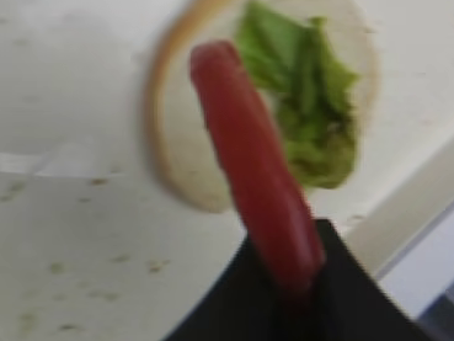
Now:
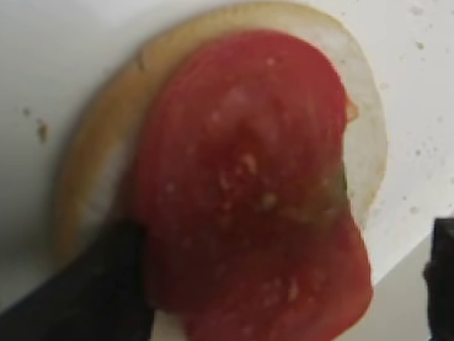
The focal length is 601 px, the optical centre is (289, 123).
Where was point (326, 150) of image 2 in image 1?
[314, 50]
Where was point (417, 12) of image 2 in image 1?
out of view
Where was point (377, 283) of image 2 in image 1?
[403, 182]
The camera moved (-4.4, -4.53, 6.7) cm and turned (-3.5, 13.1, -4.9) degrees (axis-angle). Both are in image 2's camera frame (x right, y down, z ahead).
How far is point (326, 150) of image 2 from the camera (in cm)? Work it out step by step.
In image 1: (314, 50)
Lens distortion: small
Without the rotation = (314, 50) rotated by (3.5, -13.1, 4.9) degrees = (183, 7)
Shift in x = 183 - 326 = -143 px
Pixels from centre = 183 - 289 = -106 px
Depth = (focal length * move right - pixels from centre * move ahead) / shift = (601 * (-4.4) - (-106) * 6.7) / (-143) = (-2644.4 - (-710.2)) / (-143) = -1934.2 / (-143) = 13.5 cm
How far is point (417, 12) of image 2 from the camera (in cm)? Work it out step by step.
In image 1: out of view, so can't triangulate
Estimated depth ~ 17.8 cm
